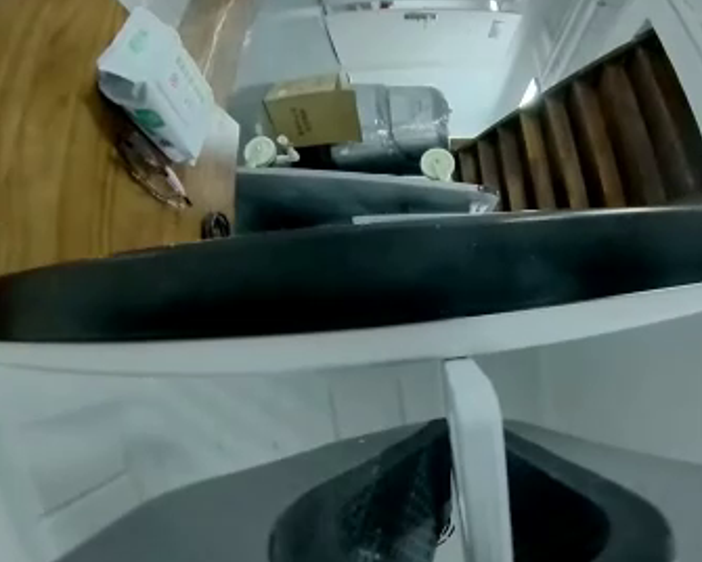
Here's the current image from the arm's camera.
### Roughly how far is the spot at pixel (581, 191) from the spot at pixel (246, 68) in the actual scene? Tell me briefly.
Just about 2.33 metres.

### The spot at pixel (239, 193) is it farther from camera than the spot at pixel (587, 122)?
No.

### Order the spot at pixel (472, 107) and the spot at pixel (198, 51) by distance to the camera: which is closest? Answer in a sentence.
The spot at pixel (198, 51) sits closer.

